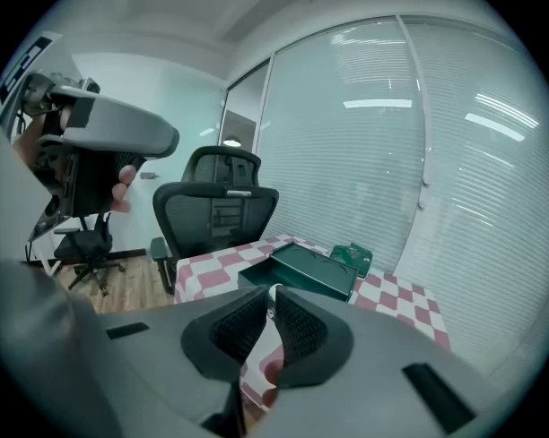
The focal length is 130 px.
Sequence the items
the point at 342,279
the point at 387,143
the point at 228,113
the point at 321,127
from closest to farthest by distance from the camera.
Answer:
the point at 342,279
the point at 387,143
the point at 321,127
the point at 228,113

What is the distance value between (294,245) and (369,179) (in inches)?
18.31

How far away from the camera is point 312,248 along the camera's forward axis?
2.222 ft

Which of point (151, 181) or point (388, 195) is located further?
point (151, 181)

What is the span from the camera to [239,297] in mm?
85

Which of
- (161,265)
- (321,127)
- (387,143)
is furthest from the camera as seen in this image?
(321,127)

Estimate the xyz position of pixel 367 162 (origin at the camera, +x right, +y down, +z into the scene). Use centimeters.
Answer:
(43.8, -26.4, 53.4)

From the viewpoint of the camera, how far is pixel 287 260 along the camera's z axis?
38.7 cm

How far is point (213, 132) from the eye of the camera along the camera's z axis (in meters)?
1.491

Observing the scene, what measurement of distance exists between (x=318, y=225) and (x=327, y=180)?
0.826 ft

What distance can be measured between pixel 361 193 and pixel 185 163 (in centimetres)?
178.3

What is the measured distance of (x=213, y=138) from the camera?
151.5cm

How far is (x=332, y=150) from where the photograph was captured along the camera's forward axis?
2.106 ft

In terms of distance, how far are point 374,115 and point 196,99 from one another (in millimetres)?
1917

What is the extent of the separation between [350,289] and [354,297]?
0.311 feet

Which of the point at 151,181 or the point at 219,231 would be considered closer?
the point at 219,231

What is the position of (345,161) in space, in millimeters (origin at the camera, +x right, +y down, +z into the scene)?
(360, -288, 603)

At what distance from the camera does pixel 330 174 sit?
66.5 centimetres

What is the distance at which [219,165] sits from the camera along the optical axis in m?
0.446

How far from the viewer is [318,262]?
1.307 ft

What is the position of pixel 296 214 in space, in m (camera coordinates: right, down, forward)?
(0.137, -0.027, 0.831)

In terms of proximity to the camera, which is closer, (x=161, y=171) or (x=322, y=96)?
(x=322, y=96)

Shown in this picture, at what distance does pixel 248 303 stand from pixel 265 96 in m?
1.403
